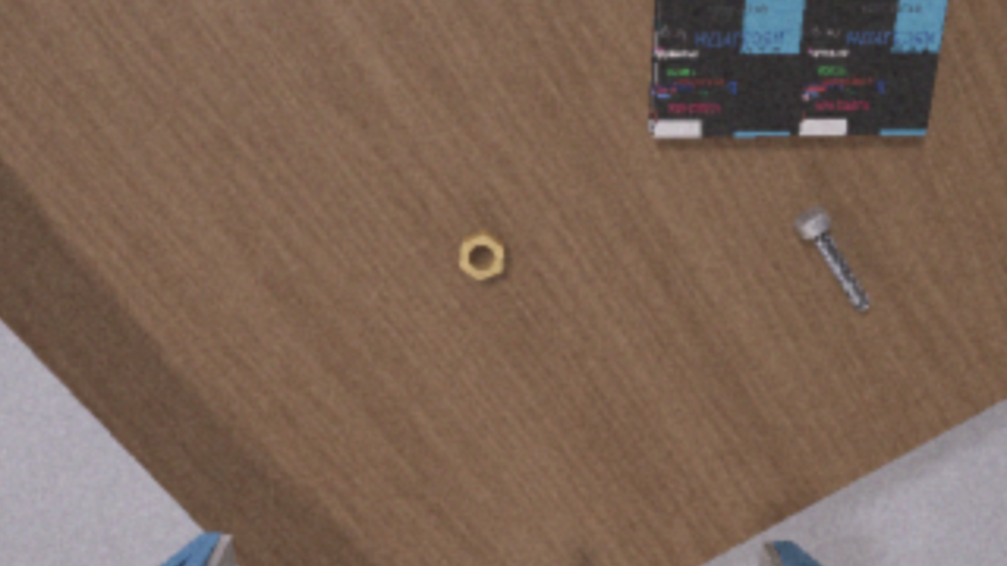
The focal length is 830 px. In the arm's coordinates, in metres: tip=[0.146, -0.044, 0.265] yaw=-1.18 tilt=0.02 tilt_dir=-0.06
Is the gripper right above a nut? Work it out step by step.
Nut: at (483, 268)
Going straight down, the gripper lands at: (498, 228)
Error right in the image ≈ -0.007 m
Error up in the image ≈ -0.018 m
Image right, in the arm's axes = (cos(yaw), sin(yaw)) = (cos(-1.18), sin(-1.18)) = (0.381, -0.925)
Image up, in the arm's axes = (-sin(yaw), cos(yaw)) = (0.925, 0.381)
Move = error right × image right + error up × image up = -0.007 × (0.381, -0.925) + (-0.018) × (0.925, 0.381) = (-0.019, 0.000) m
Goal = tip + move = (0.146, -0.044) + (-0.019, 0.000) = (0.127, -0.044) m
Distance to move = √((-0.019)² + 0.000²) = 0.019 m
Lined up (within 0.02 m)? 0.019 < 0.02, so yes
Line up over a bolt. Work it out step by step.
Bolt: at (829, 249)
Going straight down, the gripper lands at: (498, 228)
Error right in the image ≈ 0.152 m
Error up in the image ≈ -0.004 m
Image right, in the arm's axes = (cos(yaw), sin(yaw)) = (cos(-1.18), sin(-1.18)) = (0.381, -0.925)
Image up, in the arm's axes = (-sin(yaw), cos(yaw)) = (0.925, 0.381)
Move = error right × image right + error up × image up = 0.152 × (0.381, -0.925) + (-0.004) × (0.925, 0.381) = (0.054, -0.142) m
Goal = tip + move = (0.146, -0.044) + (0.054, -0.142) = (0.200, -0.186) m
Distance to move = √(0.054² + (-0.142)²) = 0.152 m
Lined up before moving (within 0.02 m)? 0.152 ≥ 0.02, so no
